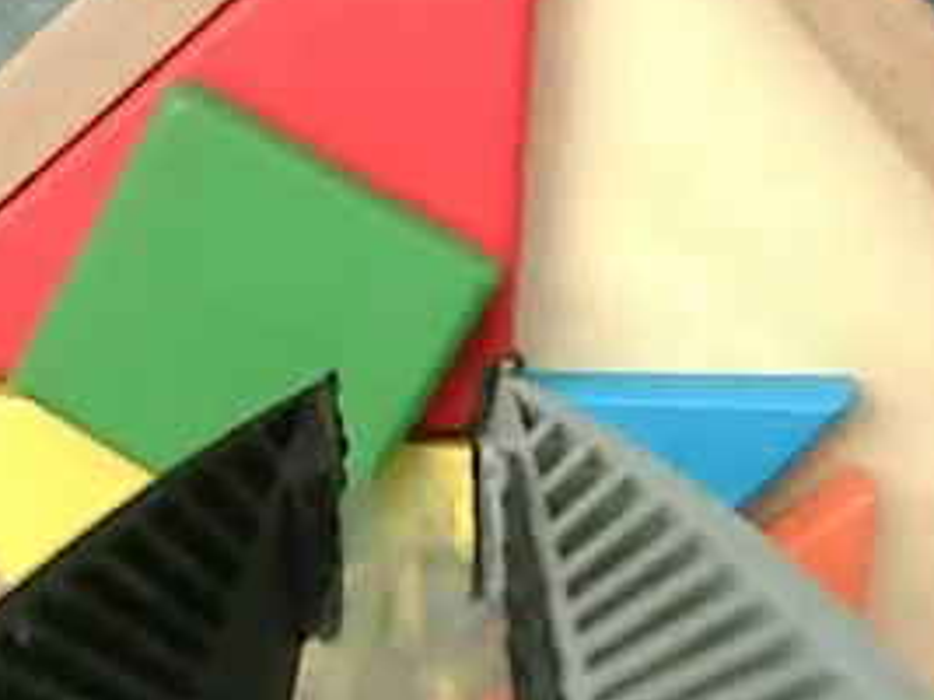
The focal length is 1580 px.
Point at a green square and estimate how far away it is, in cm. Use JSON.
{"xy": [236, 271], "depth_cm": 15.1}
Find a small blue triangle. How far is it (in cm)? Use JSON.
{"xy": [725, 428], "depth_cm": 15.4}
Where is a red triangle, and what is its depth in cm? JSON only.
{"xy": [376, 40], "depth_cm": 15.2}
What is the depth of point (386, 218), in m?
0.149
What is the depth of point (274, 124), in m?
0.153
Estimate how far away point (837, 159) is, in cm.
15.6
